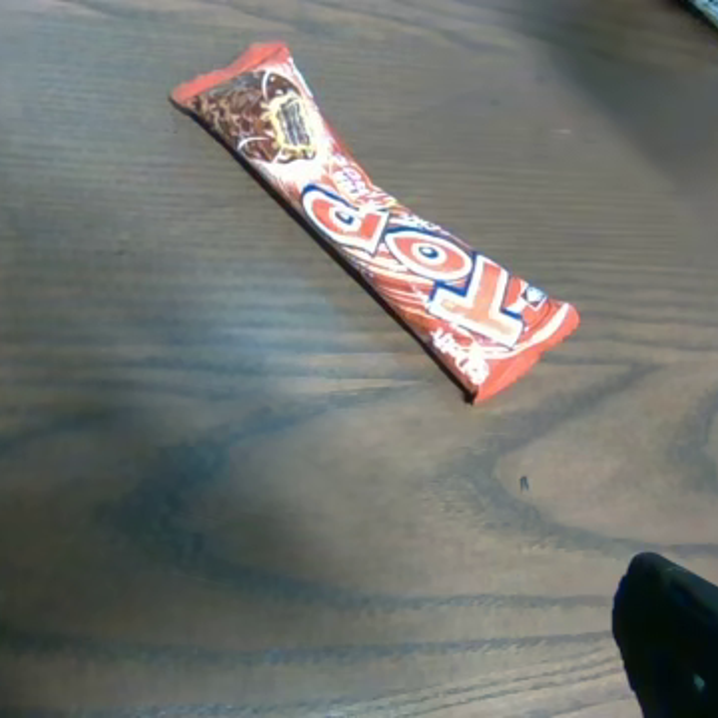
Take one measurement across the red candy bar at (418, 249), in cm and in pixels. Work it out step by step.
True span ≈ 16.5 cm
Edges: (232, 63), (532, 364)
Span in pixels = √((532 − 232)² + (364 − 63)²) = 425 px
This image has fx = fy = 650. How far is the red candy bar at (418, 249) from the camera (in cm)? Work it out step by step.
Distance from the camera = focal length × true span ÷ span in pixels = 650 × 16.5 ÷ 425 = 25.2 cm
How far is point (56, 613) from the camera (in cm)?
17.6
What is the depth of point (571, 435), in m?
0.24
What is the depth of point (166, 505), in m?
0.20
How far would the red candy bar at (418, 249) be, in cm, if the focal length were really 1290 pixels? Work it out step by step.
Distance from the camera = focal length × true span ÷ span in pixels = 1290 × 16.5 ÷ 425 = 50.1 cm
